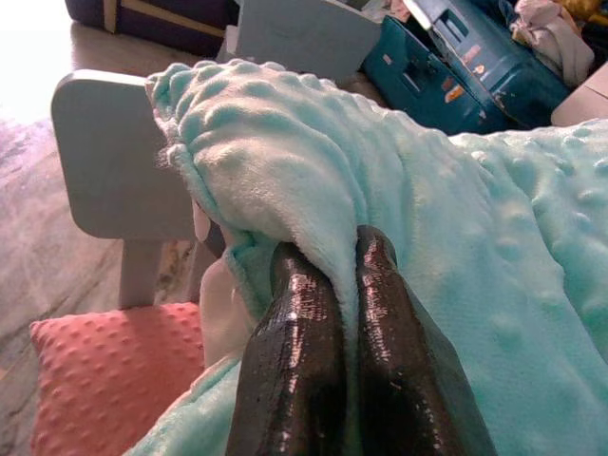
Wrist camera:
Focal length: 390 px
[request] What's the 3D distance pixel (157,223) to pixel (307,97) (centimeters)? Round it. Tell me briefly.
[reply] Estimated: 40 centimeters.
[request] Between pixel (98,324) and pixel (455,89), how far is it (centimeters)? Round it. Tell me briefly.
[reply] The distance is about 89 centimeters.
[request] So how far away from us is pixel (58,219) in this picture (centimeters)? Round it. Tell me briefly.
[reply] Depth: 101 centimeters.
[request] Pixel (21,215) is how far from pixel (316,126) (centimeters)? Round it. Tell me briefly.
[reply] I'd say 112 centimeters.
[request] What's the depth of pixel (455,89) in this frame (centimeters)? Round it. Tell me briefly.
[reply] About 92 centimeters from the camera.
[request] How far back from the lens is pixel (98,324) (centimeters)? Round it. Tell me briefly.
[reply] It's roughly 50 centimeters from the lens.
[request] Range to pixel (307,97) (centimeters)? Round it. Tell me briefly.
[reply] About 14 centimeters from the camera.
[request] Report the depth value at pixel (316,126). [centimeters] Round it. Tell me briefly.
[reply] 12 centimeters from the camera.
